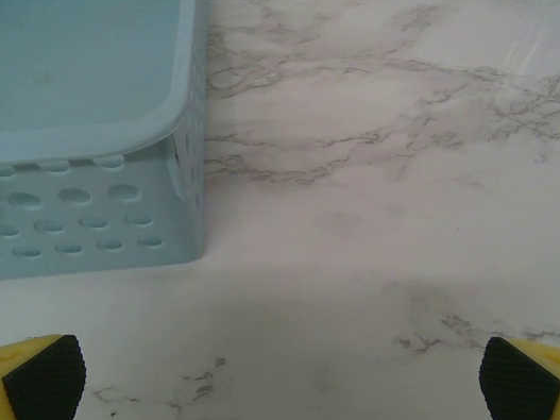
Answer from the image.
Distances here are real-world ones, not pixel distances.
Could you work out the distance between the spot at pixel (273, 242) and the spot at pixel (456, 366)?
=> Approx. 3.2 in.
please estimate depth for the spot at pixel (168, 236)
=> Approx. 5.9 in.
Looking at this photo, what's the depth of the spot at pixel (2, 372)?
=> Approx. 2.9 in.
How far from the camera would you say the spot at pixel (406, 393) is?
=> Approx. 5.6 in.
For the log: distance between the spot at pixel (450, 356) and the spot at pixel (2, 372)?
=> Approx. 5.3 in.
